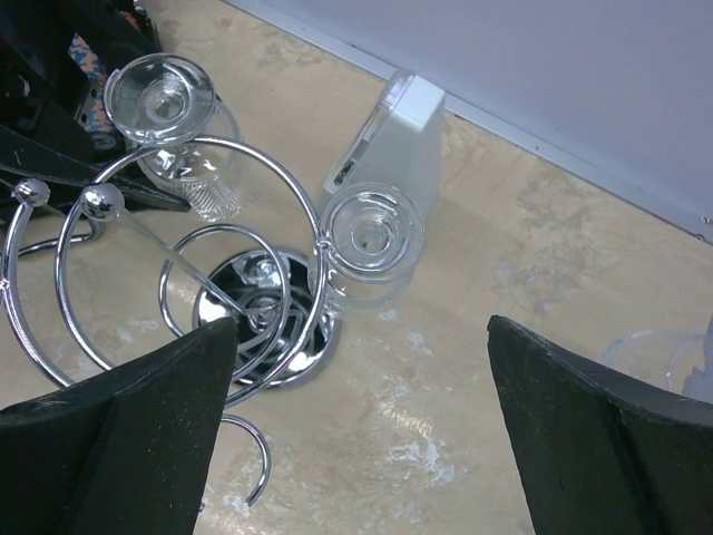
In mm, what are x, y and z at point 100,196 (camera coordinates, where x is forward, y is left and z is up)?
(149, 91, 27)

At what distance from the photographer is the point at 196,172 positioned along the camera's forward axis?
0.889ft

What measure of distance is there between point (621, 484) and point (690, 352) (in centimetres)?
51.2

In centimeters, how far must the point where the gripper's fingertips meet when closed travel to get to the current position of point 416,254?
9.0

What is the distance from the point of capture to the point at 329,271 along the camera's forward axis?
229 millimetres

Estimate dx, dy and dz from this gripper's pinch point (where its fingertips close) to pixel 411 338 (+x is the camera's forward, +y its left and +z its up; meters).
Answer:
(0.306, -0.049, -0.048)

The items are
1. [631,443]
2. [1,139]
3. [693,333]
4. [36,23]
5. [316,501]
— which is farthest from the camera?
[693,333]

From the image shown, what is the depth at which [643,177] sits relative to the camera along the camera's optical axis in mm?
515

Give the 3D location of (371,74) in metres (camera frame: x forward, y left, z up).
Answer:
(0.527, -0.008, 0.242)

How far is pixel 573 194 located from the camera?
0.51 meters

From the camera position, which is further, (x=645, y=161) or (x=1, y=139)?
(x=645, y=161)

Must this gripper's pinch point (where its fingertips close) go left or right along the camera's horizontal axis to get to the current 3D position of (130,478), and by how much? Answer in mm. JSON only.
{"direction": "left", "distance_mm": 44}

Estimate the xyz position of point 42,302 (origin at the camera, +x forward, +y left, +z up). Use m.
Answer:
(0.435, 0.324, -0.028)

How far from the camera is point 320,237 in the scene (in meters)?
0.23

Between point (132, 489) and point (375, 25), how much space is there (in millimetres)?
540

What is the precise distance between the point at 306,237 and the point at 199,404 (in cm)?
36.1

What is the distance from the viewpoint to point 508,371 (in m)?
0.13

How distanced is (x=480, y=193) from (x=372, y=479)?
1.067 feet

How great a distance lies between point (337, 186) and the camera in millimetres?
411

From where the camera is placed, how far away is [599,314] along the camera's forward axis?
476 mm

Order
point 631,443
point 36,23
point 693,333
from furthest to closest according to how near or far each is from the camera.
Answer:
point 693,333, point 36,23, point 631,443

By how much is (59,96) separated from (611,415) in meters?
0.35

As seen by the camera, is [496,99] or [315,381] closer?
[315,381]

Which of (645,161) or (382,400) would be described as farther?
(645,161)

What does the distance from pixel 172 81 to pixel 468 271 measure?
1.109 ft

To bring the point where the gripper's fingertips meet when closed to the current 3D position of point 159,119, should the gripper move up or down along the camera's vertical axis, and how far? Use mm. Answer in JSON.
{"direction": "up", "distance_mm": 101}

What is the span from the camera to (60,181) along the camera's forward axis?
244 mm
